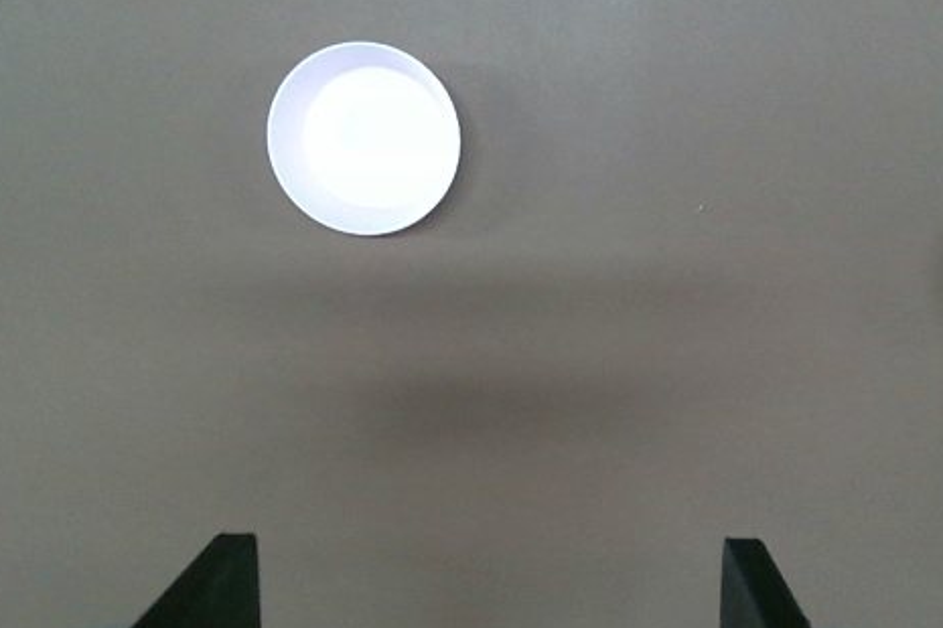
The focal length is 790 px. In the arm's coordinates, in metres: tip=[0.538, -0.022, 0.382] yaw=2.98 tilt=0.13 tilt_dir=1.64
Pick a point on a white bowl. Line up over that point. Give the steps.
White bowl: at (364, 130)
Spot straight below the gripper: (512, 228)
Offset right in the picture ≈ -0.097 m
Offset up in the picture ≈ 0.069 m
Picture right, in the arm's axes = (cos(yaw), sin(yaw)) = (cos(2.98), sin(2.98)) = (-0.987, 0.161)
Picture up, in the arm's axes = (-sin(yaw), cos(yaw)) = (-0.161, -0.987)
Move = offset right × picture right + offset up × picture up = -0.097 × (-0.987, 0.161) + 0.069 × (-0.161, -0.987) = (0.085, -0.084) m
New position = tip + move = (0.538, -0.022) + (0.085, -0.084) = (0.623, -0.106) m
Length of the move = √(0.085² + (-0.084)²) = 0.120 m
Lined up before moving (within 0.02 m)? 0.120 ≥ 0.02, so no
